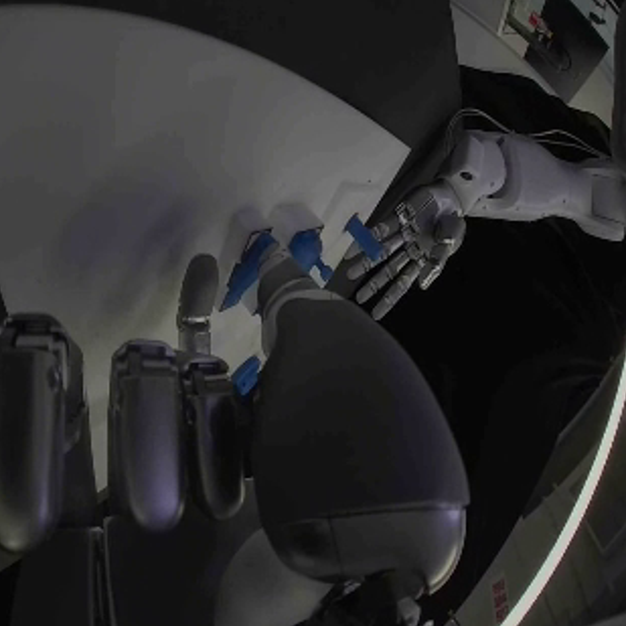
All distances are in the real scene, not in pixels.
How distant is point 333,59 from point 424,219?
31.2 centimetres

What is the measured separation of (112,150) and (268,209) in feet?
0.351

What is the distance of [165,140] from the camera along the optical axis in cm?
8.0

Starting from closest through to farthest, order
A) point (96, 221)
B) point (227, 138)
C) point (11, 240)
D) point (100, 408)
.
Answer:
point (11, 240)
point (96, 221)
point (227, 138)
point (100, 408)

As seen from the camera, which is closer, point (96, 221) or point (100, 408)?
point (96, 221)

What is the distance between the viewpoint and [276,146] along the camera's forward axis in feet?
0.439

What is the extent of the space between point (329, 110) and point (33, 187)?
152 mm

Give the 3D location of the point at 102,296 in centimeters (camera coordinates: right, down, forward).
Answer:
(-9.4, -0.7, 9.7)

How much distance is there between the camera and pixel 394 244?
41.2 cm

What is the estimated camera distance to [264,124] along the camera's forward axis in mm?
116

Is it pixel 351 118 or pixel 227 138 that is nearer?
pixel 227 138

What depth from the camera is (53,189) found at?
0.053 meters

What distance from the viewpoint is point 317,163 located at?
176 millimetres

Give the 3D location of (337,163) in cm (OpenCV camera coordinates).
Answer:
(2.1, -9.0, 19.8)

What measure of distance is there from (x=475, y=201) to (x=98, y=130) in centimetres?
48.4

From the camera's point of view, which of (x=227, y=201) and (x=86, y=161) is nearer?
(x=86, y=161)

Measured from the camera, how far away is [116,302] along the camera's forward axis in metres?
0.107

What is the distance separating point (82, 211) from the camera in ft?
0.219

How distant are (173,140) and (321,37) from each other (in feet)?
0.270

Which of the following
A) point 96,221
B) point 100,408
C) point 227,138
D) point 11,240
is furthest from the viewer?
point 100,408

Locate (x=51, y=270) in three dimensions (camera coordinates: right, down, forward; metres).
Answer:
(-0.092, -0.014, 0.067)

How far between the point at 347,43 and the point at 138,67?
11.5 centimetres

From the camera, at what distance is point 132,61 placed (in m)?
0.053
